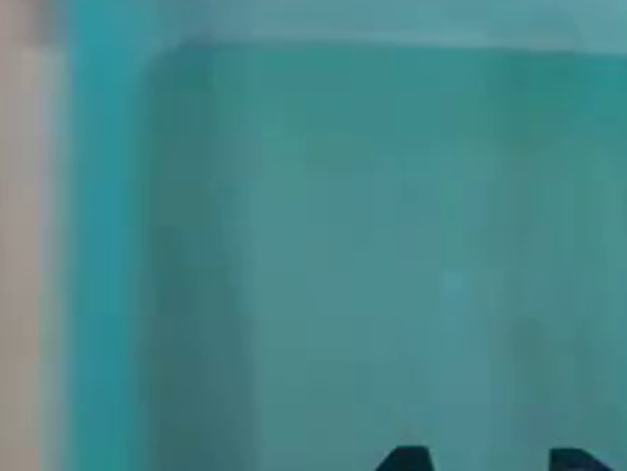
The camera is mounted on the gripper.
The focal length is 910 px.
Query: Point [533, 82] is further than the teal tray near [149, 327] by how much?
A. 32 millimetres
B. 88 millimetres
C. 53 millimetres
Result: A
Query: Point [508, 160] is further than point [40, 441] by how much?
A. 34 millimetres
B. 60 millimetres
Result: A
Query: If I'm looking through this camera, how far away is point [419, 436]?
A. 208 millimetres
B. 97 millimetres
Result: A
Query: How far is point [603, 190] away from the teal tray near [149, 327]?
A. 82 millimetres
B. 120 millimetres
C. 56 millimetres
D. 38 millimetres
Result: B
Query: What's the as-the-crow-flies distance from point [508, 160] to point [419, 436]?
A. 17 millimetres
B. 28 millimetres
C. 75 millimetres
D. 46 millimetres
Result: C
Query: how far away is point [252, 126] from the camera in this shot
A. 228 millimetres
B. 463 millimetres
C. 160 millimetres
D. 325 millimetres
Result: A
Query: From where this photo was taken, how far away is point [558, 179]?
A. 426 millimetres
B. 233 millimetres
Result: B
